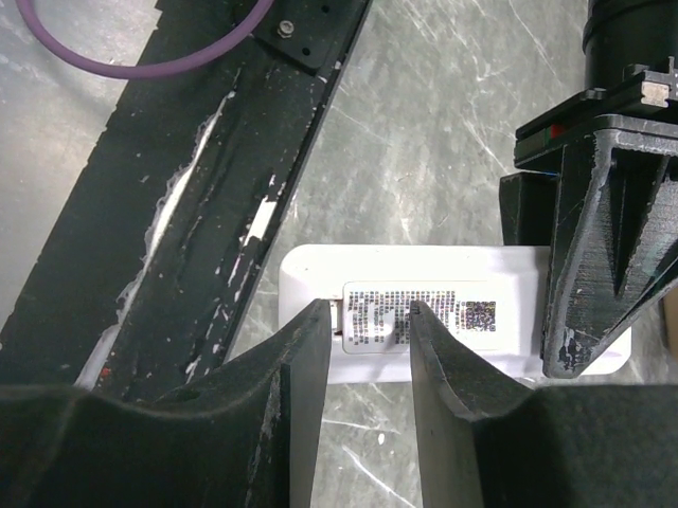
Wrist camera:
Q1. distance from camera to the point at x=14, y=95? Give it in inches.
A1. Around 11.2 in.

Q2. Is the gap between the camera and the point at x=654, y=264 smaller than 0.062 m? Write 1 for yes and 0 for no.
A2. 0

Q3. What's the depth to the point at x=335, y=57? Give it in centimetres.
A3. Around 36.2 cm.

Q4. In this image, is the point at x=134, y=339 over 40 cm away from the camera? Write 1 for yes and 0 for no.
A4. 0

